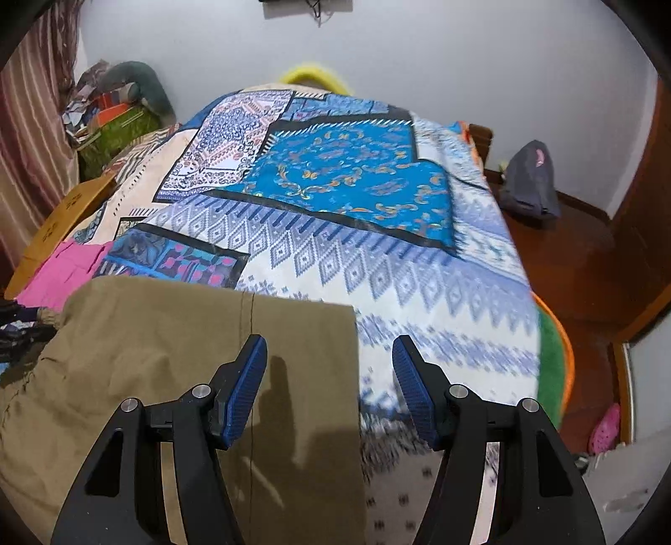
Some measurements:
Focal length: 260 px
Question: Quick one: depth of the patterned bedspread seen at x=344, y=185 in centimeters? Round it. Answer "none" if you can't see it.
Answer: 22

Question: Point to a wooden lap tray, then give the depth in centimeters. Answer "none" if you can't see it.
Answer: none

